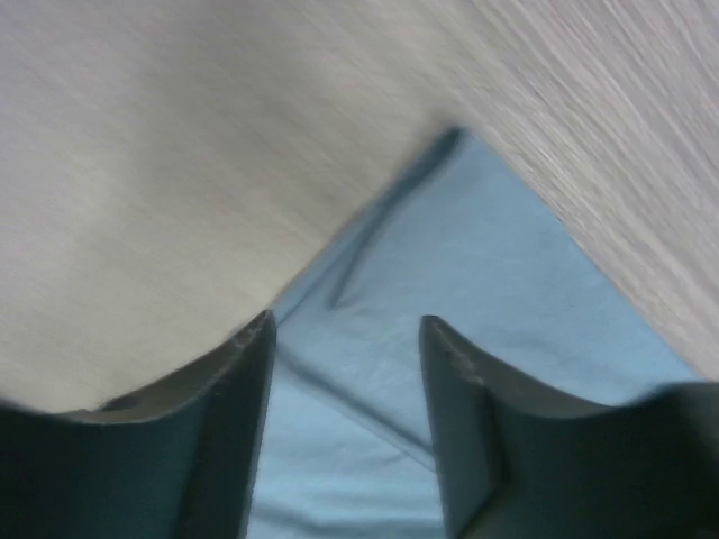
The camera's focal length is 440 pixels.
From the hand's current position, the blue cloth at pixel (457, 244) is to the right.
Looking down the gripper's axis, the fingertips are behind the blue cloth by 6.3 cm.
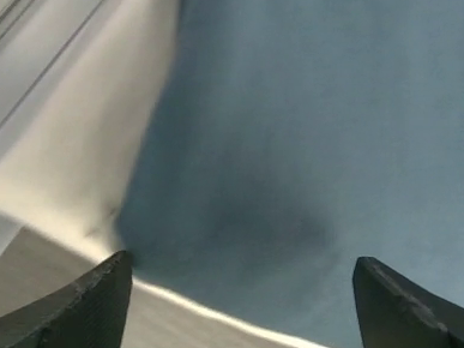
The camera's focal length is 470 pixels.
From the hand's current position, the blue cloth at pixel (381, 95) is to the right.
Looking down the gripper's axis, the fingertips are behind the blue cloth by 7.6 cm.
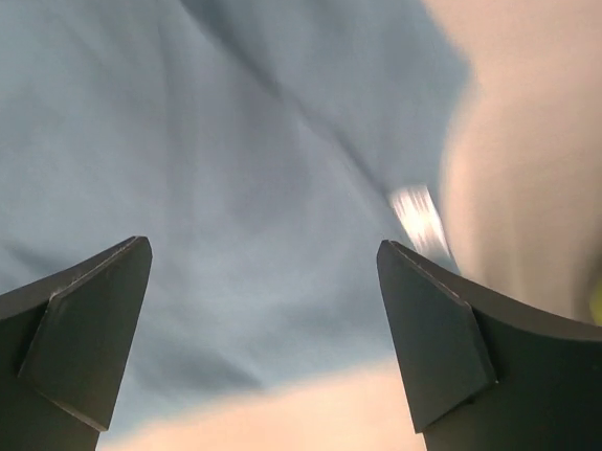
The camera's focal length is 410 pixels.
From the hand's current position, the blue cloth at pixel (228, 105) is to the left.
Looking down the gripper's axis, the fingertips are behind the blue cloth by 9.0 cm.
